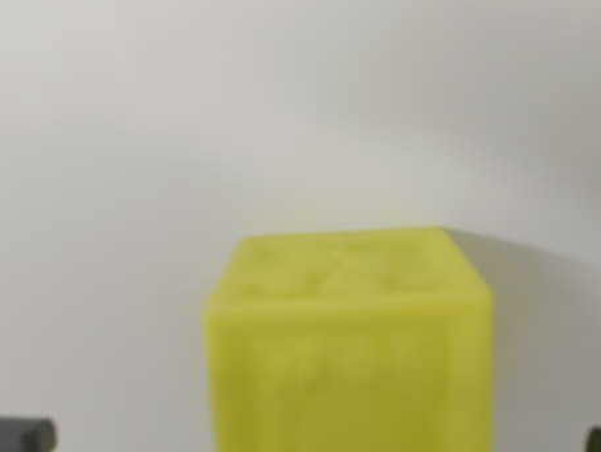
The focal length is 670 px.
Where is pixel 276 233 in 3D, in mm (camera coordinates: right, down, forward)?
(-6, 2, 171)

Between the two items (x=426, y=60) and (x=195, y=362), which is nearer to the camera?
(x=426, y=60)

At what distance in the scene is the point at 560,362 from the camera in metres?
0.175

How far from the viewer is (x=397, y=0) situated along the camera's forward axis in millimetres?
157

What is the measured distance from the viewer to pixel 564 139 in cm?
16.2

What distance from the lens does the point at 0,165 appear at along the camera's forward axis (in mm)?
171

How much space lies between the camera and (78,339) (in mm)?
181

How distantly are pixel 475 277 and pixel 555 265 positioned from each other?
4.5 centimetres

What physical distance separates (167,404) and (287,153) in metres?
0.077

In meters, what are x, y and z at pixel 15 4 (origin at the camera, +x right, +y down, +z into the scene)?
(-0.065, -0.051, 0.161)

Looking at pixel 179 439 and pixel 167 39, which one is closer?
pixel 167 39

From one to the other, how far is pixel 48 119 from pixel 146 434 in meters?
0.087

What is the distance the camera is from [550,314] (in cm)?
17.2

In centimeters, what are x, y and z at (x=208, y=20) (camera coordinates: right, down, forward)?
(-2.1, -4.7, 16.0)

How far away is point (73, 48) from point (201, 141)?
0.118ft

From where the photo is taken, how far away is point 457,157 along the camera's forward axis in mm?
165

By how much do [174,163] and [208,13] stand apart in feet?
0.118

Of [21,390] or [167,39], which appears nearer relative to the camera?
[167,39]

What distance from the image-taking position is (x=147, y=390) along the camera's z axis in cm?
18.3

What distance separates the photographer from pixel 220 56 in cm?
16.2

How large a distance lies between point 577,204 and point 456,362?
0.207 feet
